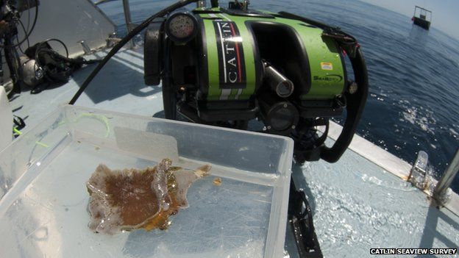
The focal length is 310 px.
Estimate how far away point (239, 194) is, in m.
0.486
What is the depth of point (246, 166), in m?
0.524
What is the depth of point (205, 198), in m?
0.482
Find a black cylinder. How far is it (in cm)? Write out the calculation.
Position in the image: (278, 113)
Edges: (260, 96), (293, 128)
Apparent size = sqrt((293 - 260)^2 + (128 - 96)^2) = 46 px
True size: about 8.7 cm
Depth = focal length * true size / apparent size = 310 * 8.7 / 46 = 58.6 cm
